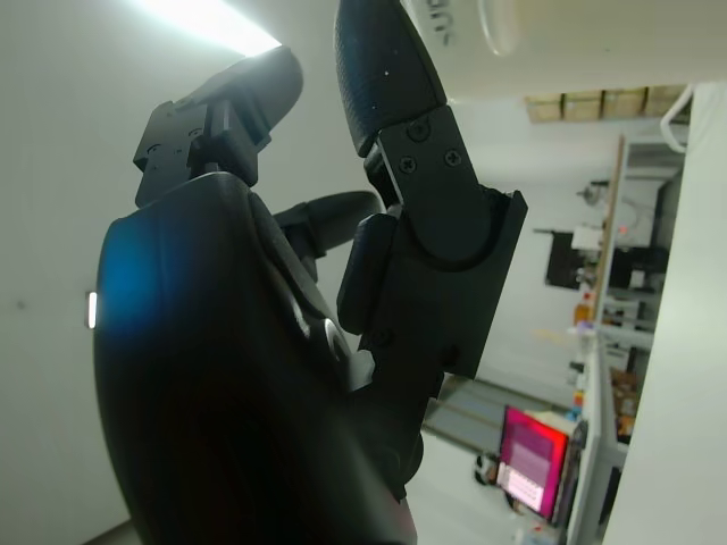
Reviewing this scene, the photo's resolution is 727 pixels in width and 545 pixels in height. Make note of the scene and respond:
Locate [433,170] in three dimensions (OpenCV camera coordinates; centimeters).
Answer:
(1.7, -2.0, 7.2)

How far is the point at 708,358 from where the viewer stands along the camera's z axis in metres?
0.268

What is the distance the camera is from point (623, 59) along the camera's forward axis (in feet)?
0.386

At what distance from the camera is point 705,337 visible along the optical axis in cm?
28.0

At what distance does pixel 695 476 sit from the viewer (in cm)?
24.0

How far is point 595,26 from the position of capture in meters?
0.112

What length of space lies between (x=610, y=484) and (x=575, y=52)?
0.928 m

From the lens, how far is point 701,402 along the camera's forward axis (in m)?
0.263

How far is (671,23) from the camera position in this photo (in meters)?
0.100

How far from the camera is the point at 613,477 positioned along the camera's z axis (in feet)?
2.314

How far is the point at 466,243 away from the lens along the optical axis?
73 millimetres

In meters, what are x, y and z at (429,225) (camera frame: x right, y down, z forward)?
(0.016, -0.008, 0.073)

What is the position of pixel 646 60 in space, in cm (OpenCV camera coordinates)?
(10.2, -7.1, 11.5)
